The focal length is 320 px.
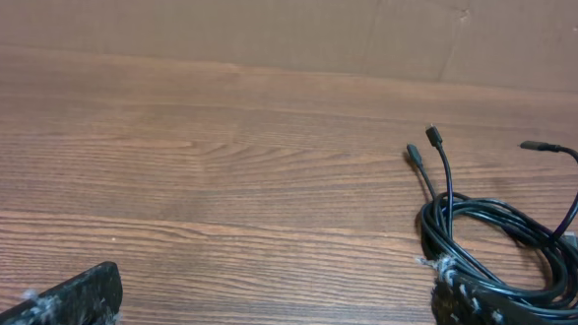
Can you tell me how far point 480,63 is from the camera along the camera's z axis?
1.901 ft

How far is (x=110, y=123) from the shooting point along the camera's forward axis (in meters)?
0.384

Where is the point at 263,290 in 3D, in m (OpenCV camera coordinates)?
(-0.019, 0.094, 0.232)

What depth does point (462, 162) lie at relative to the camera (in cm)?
38.7

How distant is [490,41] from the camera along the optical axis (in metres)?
0.557

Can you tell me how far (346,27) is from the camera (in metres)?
0.531

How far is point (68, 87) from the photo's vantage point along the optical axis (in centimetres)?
44.8

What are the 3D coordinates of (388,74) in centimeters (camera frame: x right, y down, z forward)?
(18.0, -15.9, 58.4)

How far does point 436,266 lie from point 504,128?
1.017 ft

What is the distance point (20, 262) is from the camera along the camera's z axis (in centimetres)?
23.0

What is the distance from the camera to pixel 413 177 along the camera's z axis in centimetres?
35.4

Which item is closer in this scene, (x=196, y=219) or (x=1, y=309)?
(x=1, y=309)

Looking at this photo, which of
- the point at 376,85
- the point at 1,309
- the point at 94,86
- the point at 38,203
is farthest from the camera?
the point at 376,85

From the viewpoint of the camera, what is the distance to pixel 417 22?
53.2 centimetres

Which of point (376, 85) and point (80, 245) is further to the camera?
point (376, 85)

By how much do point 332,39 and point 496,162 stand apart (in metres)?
0.312

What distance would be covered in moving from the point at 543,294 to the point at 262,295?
206 millimetres

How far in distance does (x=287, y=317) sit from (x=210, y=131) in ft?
0.803

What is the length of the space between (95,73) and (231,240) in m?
0.396

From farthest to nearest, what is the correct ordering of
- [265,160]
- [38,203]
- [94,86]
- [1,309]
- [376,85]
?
[376,85], [94,86], [265,160], [38,203], [1,309]

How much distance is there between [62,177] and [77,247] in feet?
0.312

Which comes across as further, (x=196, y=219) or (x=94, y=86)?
(x=94, y=86)

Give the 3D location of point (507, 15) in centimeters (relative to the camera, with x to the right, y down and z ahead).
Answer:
(35.8, -24.1, 53.2)
